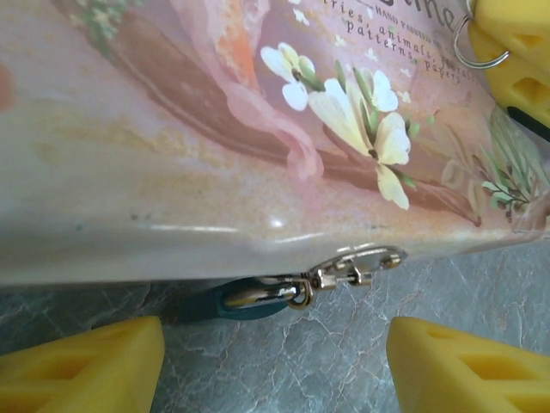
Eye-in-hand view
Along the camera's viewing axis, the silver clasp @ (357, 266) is 7.0 centimetres out.
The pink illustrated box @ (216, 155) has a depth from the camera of 4.6 centimetres.
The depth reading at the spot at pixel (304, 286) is 7.4 centimetres.
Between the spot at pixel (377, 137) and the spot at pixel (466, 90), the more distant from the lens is the spot at pixel (466, 90).
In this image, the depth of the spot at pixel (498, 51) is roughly 9.2 centimetres.
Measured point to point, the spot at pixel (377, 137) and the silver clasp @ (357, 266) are 2.7 centimetres apart.
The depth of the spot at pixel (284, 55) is 6.1 centimetres.
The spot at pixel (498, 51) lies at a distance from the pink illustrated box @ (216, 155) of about 9.1 centimetres.
